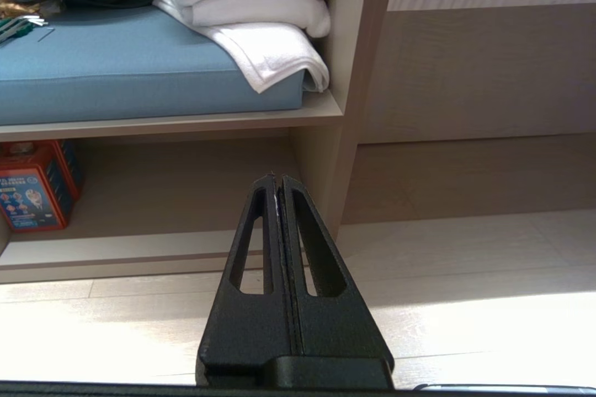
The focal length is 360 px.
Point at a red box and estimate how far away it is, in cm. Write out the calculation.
Position in the image: (25, 182)
Edges: (14, 155), (44, 229)
Size in pixels = √((44 − 14)² + (229 − 155)²) = 80 px
Physical size ≈ 19.8 cm
Depth = focal length × physical size ÷ size in pixels = 360 × 19.8 ÷ 80 = 89.1 cm
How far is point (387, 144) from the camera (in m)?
1.30
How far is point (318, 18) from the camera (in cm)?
68.2
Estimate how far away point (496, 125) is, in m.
1.28
